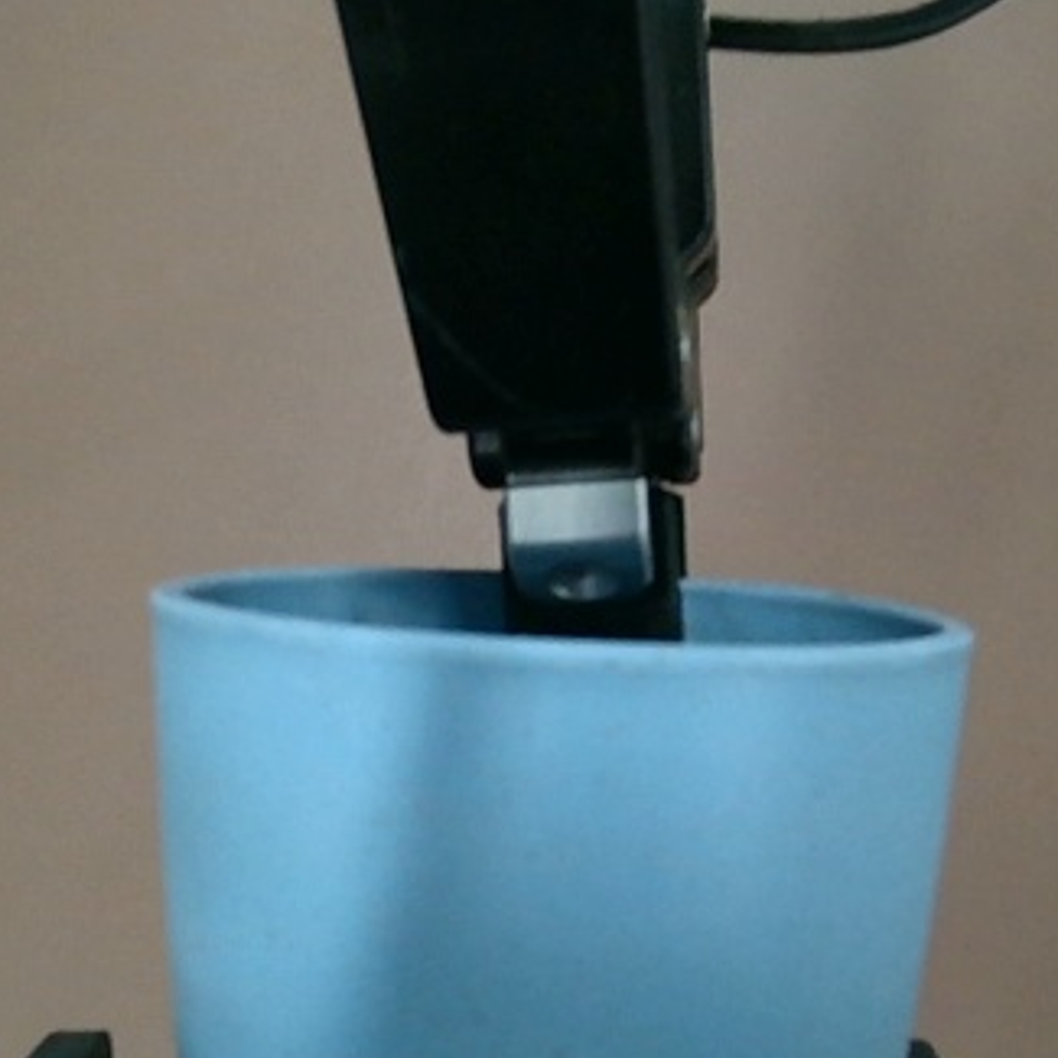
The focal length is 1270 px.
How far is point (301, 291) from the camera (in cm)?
74.2
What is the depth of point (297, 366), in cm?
72.7
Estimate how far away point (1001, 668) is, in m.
0.703
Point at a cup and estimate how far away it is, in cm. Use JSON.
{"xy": [548, 922], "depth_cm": 9.8}
